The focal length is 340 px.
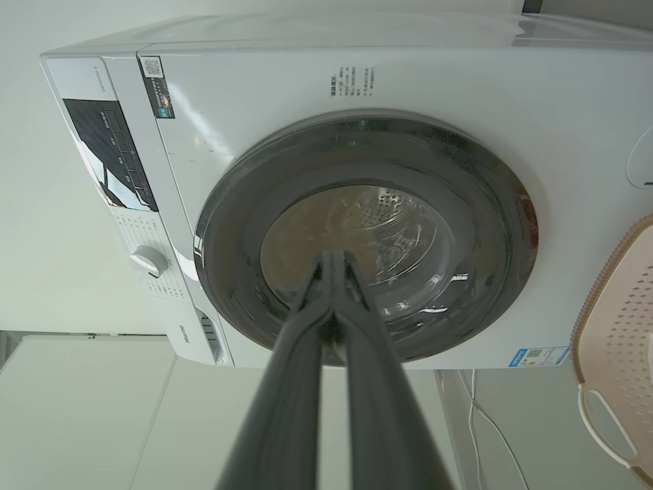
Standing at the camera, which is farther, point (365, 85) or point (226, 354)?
point (226, 354)

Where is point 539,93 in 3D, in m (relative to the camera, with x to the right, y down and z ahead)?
(0.236, -0.169, 0.365)

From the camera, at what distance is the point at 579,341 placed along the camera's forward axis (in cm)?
50.4

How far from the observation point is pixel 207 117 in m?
0.39

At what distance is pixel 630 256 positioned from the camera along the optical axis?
42.3 centimetres

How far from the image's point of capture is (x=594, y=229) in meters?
0.48

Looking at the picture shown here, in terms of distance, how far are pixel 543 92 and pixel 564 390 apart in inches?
27.95

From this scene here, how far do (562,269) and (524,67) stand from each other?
13.45 inches

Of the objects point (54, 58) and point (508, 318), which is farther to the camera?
point (508, 318)

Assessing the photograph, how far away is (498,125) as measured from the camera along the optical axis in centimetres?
38.8

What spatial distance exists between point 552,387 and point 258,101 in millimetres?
912

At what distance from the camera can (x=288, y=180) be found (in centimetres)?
40.0

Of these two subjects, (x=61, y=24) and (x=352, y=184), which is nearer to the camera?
(x=352, y=184)

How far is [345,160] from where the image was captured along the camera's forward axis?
1.252ft

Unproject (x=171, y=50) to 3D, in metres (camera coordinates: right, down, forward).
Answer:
(-0.162, -0.204, 0.344)

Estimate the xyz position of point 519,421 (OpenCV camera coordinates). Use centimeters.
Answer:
(55.4, 50.9, 94.9)

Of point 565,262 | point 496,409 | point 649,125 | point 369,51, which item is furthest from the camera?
point 496,409

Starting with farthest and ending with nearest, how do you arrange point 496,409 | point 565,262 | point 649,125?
1. point 496,409
2. point 565,262
3. point 649,125

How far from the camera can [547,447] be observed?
811 millimetres

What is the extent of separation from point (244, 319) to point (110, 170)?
0.30 metres

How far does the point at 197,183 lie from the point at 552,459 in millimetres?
1003

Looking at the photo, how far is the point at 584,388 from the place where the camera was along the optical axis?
482mm

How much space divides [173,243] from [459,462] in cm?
128.7
